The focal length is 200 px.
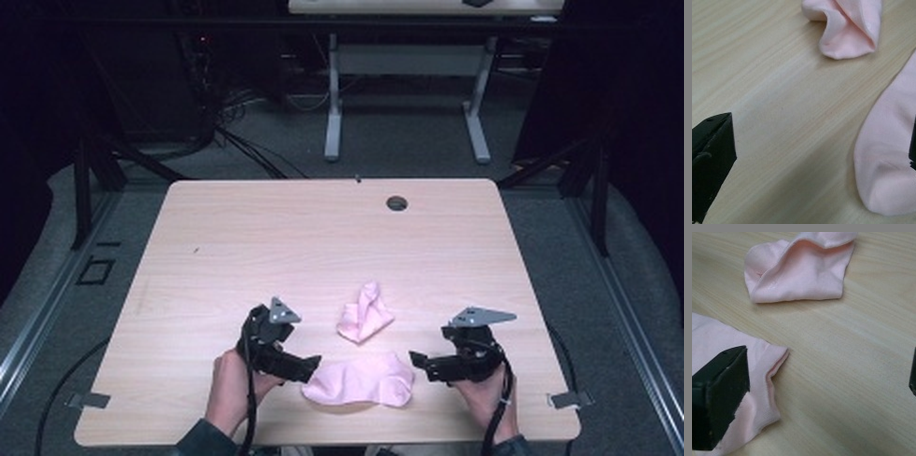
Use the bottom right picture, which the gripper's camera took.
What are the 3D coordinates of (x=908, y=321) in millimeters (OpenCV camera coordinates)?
(82, -18, 156)

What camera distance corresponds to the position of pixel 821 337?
165mm

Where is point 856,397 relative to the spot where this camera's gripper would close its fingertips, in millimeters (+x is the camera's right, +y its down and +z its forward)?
(23, 28, 24)

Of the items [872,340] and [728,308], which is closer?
[872,340]

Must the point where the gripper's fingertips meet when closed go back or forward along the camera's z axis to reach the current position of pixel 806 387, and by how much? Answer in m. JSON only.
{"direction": "forward", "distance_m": 0.035}

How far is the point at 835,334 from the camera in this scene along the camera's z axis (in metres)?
0.164

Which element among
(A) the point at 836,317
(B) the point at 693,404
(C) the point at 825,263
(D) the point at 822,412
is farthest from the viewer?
(C) the point at 825,263

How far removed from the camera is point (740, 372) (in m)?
0.087

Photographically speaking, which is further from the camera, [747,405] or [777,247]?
[777,247]

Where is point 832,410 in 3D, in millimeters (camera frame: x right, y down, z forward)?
(19, 45, 135)

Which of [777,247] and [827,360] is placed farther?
[777,247]

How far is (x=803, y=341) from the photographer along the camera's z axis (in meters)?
0.167

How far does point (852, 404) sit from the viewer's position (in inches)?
5.27

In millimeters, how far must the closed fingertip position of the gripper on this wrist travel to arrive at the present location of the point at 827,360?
42

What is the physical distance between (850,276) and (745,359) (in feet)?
0.466

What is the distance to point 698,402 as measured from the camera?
0.063 meters

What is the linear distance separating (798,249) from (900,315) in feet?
0.344

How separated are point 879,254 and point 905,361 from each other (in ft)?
0.388

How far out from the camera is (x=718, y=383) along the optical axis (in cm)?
7.0

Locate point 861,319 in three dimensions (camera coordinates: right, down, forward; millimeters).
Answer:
(48, -20, 166)

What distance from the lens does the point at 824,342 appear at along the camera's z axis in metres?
0.162

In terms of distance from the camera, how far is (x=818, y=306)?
0.182 m

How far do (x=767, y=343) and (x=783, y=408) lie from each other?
53 mm

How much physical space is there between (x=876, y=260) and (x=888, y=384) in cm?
12.6

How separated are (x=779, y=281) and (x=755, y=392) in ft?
0.328

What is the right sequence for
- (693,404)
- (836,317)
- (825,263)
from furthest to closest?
(825,263)
(836,317)
(693,404)

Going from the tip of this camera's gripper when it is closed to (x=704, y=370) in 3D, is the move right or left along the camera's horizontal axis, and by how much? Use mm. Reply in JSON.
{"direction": "left", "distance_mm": 48}
